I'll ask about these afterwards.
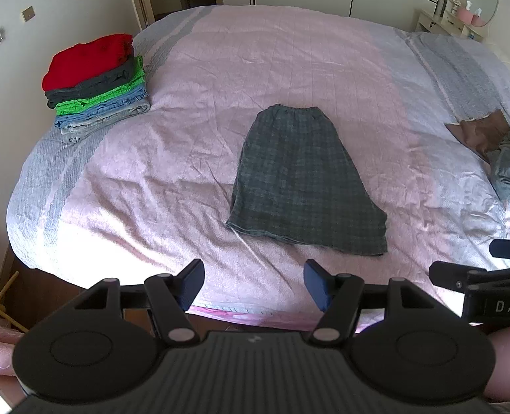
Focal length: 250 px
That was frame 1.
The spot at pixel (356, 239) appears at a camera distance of 407 mm.
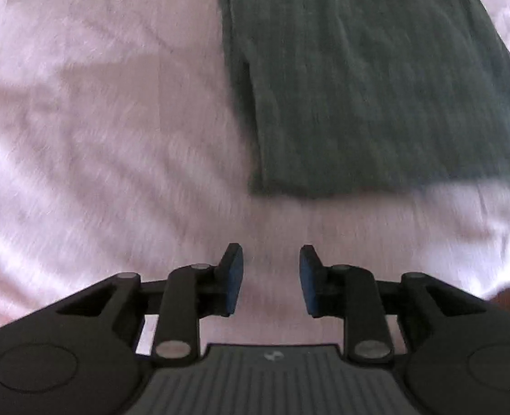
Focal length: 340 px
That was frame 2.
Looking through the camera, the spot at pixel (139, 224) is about 184 mm away.
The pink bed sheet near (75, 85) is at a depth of 197 mm.
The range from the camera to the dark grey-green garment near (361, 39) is 225 mm.
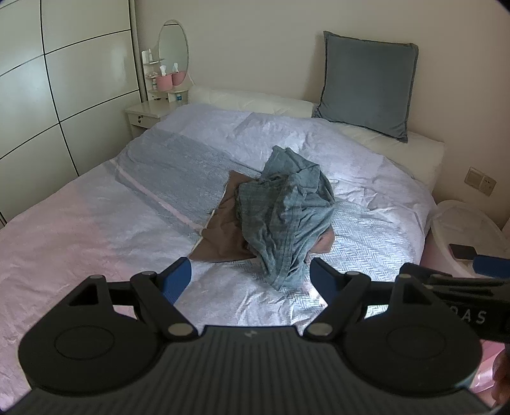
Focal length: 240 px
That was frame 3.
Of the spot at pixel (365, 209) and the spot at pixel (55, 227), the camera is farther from the spot at pixel (55, 227).
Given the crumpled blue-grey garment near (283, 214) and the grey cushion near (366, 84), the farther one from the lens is the grey cushion.
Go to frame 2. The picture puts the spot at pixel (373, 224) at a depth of 200 mm.
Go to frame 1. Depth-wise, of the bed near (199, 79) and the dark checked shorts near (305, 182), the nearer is the dark checked shorts.
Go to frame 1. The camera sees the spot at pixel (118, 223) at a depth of 422 mm.
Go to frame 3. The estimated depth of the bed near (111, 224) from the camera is 767 mm.
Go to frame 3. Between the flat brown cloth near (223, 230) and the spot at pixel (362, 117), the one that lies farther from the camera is the spot at pixel (362, 117).
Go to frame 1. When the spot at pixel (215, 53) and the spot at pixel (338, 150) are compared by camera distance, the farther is the spot at pixel (215, 53).
